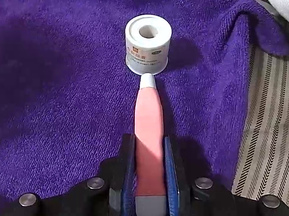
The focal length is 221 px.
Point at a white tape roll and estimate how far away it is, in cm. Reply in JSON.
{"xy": [148, 45], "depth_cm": 12.7}
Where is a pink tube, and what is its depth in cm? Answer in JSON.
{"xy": [149, 128], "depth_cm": 12.2}
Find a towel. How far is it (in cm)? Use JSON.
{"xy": [38, 74], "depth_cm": 15.0}
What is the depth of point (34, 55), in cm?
15.9
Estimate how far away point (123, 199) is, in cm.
6.9
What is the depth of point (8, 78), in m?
0.149
